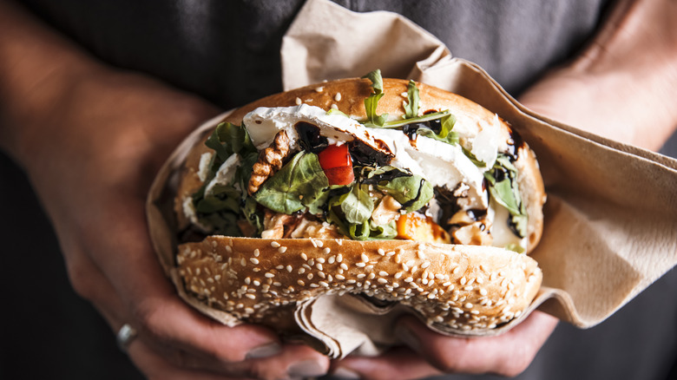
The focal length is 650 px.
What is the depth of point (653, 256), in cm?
24.2
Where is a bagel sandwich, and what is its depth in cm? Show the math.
Location: (362, 206)
Opposite edges: (174, 203), (542, 211)
Size in the image = √((542 − 174)² + (211 − 203)²) = 368 px
Physical size ≈ 12.4 cm
Distance from the camera = focal length × physical size ÷ size in the image = 650 × 12.4 ÷ 368 = 21.9 cm
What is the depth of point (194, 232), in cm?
25.9
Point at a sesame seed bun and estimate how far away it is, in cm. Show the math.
Location: (367, 263)
Opposite edges: (180, 245), (539, 237)
Size in the image = √((539 − 180)² + (245 − 237)²) = 359 px
Physical size ≈ 12.3 cm
Distance from the camera = focal length × physical size ÷ size in the image = 650 × 12.3 ÷ 359 = 22.3 cm
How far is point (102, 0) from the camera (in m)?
0.286
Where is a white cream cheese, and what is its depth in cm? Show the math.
Location: (403, 151)
Opposite edges: (246, 114), (525, 239)
Size in the image = √((525 − 246)² + (239 − 114)²) = 306 px
Physical size ≈ 10.3 cm
Distance from the camera = focal length × physical size ÷ size in the image = 650 × 10.3 ÷ 306 = 21.9 cm
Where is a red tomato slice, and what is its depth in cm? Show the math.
Location: (337, 164)
Opposite edges: (330, 145), (345, 184)
Size in the image = √((345 − 330)² + (184 − 145)²) = 42 px
Physical size ≈ 1.3 cm
Distance from the camera = focal length × physical size ÷ size in the image = 650 × 1.3 ÷ 42 = 20.1 cm
